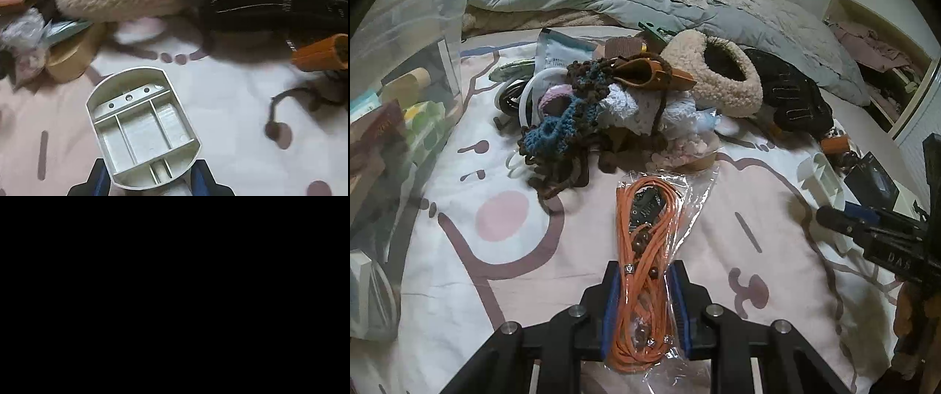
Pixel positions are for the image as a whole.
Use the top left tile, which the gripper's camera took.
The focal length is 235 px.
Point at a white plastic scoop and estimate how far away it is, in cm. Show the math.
Position in the image: (144, 126)
Edge pixels: (116, 184), (199, 151)
Apparent size = √((199 - 116)² + (184 - 151)²) = 89 px
Actual size ≈ 4.3 cm
Distance from the camera = focal length · actual size / apparent size = 235 · 4.3 / 89 = 11.4 cm
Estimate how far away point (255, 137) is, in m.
0.15
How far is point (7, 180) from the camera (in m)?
0.15
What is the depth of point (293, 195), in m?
0.12
